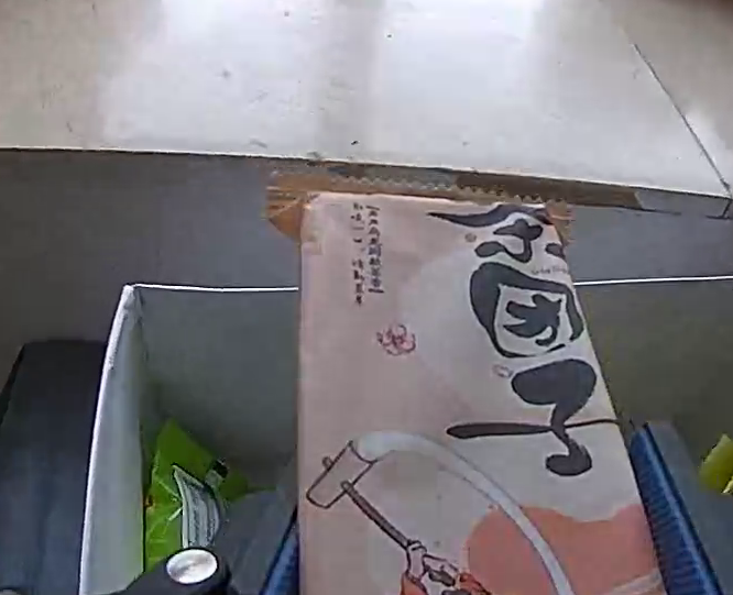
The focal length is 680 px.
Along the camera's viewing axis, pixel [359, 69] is 346 mm out.
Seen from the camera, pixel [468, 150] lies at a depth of 302 mm.
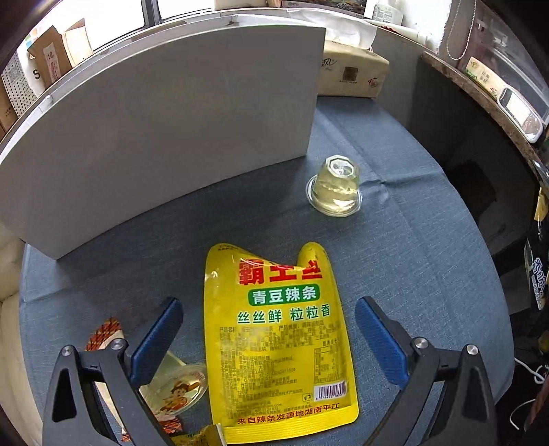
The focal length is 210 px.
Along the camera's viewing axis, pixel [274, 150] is 165 mm out.
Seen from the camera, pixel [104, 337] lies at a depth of 98 mm.
